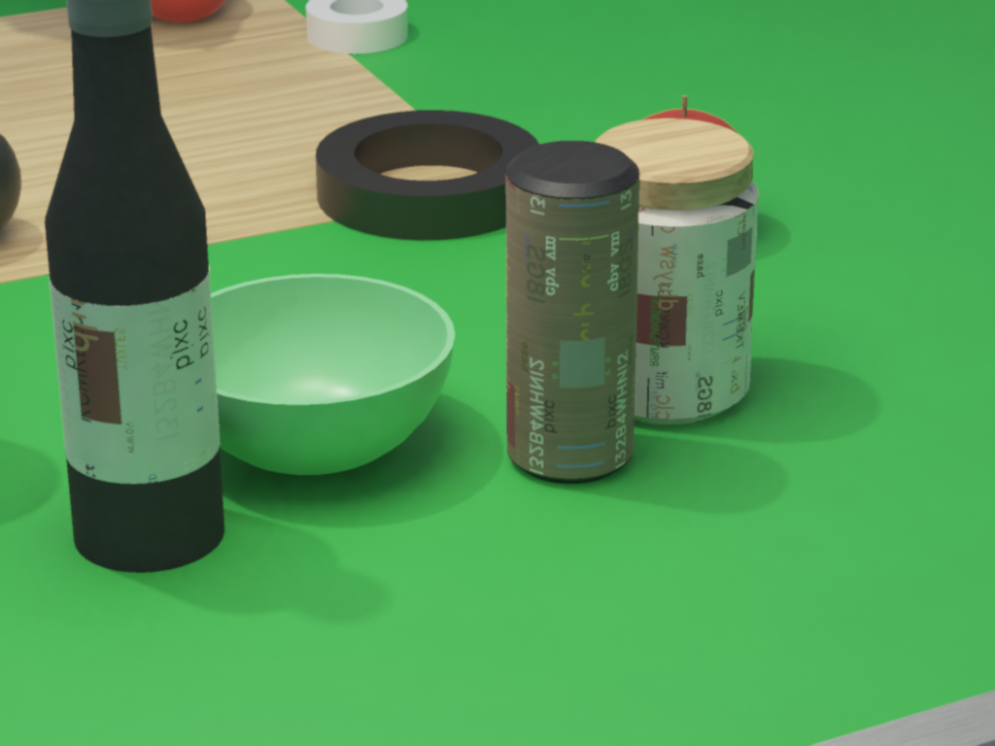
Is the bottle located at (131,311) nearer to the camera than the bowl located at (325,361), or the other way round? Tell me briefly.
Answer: Should be the bottle.
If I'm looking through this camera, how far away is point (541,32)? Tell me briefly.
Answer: About 154.4 cm.
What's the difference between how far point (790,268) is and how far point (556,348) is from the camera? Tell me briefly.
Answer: Approximately 21.8 cm.
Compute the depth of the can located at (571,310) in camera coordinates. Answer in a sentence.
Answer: Its depth is about 101.8 cm.
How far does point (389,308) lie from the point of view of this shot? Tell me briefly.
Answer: Maybe 111.2 cm.
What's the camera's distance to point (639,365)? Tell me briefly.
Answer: Estimated at 108.7 cm.
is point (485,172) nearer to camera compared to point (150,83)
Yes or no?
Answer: no
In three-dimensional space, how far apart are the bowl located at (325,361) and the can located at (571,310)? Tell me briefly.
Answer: approx 14.8 cm
